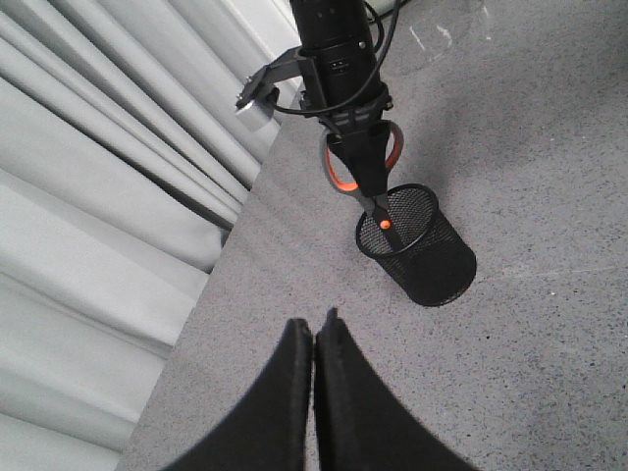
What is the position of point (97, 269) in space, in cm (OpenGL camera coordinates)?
(-30.2, -7.4, -67.8)

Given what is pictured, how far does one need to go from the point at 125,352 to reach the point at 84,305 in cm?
8.9

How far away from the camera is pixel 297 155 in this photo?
2.906 ft

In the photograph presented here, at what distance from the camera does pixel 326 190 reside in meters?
0.75

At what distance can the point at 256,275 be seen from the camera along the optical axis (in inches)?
28.65

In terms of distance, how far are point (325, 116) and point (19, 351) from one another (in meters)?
0.48

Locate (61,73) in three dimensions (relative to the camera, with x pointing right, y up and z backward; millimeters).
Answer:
(-356, 201, -687)

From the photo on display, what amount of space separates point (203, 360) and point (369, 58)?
1.597 feet

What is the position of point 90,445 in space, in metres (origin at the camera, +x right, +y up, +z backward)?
(-0.296, -0.303, -0.645)

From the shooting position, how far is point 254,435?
0.07m

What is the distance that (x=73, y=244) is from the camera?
2.147 feet

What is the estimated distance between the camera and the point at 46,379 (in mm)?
611

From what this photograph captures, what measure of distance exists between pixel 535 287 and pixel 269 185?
1.761ft

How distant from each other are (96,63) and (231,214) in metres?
0.33

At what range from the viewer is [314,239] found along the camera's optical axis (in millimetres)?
695

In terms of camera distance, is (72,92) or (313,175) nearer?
(72,92)

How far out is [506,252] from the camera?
479mm

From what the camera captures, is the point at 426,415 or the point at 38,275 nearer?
the point at 426,415

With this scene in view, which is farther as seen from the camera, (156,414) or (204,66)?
(204,66)

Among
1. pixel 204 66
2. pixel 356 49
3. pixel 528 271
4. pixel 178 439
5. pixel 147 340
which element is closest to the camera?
pixel 356 49

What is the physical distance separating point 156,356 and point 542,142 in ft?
2.00

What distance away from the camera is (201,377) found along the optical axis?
0.66 metres

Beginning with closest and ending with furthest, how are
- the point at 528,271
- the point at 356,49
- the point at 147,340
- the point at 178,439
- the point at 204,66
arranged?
the point at 356,49, the point at 528,271, the point at 178,439, the point at 147,340, the point at 204,66
